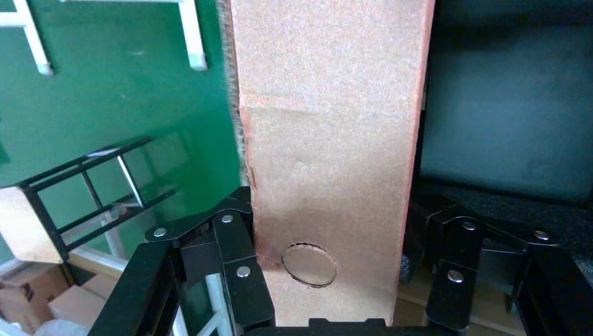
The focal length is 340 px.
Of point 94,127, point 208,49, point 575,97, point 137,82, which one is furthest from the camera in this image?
point 94,127

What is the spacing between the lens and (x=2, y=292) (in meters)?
1.344

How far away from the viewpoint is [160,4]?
1231 millimetres

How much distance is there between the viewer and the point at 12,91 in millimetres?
1965

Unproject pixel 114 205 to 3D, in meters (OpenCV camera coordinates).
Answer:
(-0.918, 0.187, 1.718)

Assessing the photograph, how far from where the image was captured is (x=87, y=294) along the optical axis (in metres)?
1.247

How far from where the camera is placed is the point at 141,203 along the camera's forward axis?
1582 mm

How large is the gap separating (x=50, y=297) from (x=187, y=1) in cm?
130.6

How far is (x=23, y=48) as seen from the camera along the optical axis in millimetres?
1733

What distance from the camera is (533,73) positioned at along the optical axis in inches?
12.14

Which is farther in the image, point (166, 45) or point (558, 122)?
point (166, 45)

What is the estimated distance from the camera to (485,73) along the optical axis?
0.328 m

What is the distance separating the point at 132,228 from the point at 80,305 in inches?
26.40

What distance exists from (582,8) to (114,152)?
1.576 m

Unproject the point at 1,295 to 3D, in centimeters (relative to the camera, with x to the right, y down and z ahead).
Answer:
(-116.7, 50.7, 135.3)

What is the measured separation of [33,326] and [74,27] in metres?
1.263

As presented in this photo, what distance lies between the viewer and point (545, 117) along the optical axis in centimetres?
32.0

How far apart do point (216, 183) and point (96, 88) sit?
745 mm

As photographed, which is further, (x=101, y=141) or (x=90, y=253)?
(x=101, y=141)

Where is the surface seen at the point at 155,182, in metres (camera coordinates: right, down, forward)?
(-0.718, 0.074, 1.740)

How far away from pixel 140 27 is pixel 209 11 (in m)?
0.362

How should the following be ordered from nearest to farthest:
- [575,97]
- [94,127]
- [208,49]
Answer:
[575,97] → [208,49] → [94,127]
